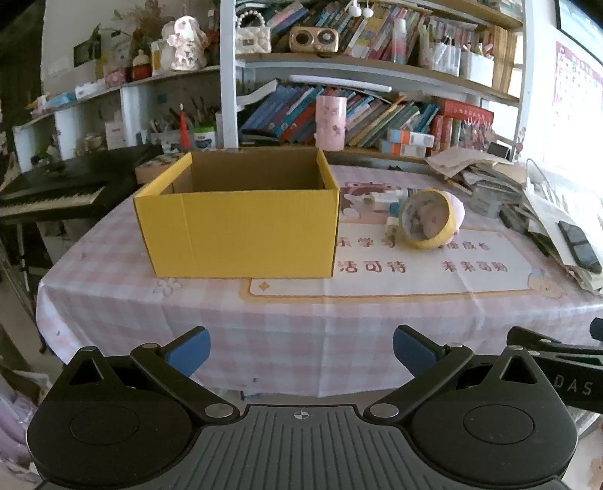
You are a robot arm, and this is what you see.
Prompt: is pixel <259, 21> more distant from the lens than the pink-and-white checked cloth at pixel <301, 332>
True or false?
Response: True

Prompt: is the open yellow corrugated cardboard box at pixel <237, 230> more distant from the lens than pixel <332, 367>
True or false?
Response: False

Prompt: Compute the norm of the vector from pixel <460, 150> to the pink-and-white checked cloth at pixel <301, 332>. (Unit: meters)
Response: Roughly 0.726 m

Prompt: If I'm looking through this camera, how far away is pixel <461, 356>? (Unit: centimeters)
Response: Roughly 8.2 cm

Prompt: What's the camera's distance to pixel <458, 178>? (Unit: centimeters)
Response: Roughly 71.2 cm

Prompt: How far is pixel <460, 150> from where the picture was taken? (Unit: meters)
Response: Roughly 0.694 m

